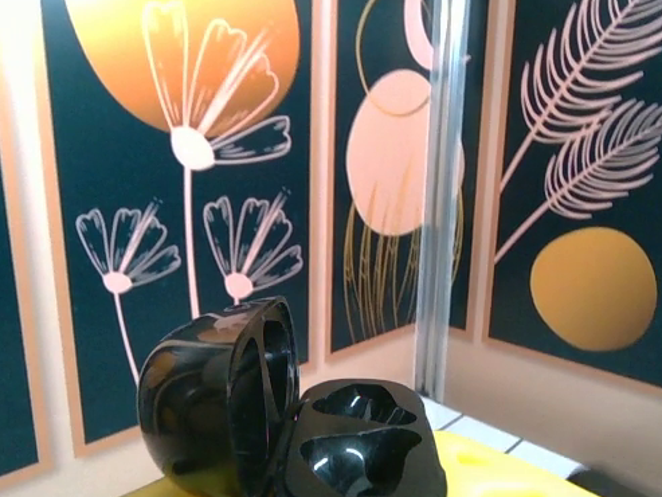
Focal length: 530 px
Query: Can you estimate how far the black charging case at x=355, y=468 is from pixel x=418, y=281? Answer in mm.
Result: 852
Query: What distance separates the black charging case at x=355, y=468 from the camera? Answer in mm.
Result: 71
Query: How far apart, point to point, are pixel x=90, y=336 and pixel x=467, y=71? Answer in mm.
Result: 657
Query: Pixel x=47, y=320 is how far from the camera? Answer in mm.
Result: 501
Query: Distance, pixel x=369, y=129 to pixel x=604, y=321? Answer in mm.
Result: 432
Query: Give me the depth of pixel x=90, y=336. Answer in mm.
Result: 531
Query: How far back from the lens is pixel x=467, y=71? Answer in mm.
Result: 835
